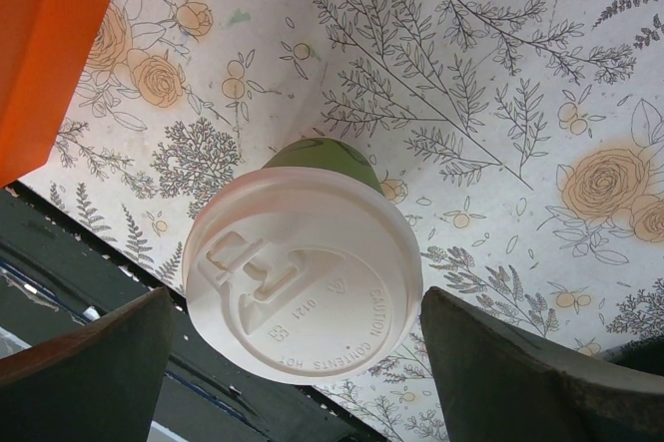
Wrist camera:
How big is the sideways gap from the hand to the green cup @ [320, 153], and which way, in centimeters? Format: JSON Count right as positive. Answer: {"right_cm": 1.1}
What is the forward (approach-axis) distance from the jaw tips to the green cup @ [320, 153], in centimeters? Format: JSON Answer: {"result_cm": 8.9}
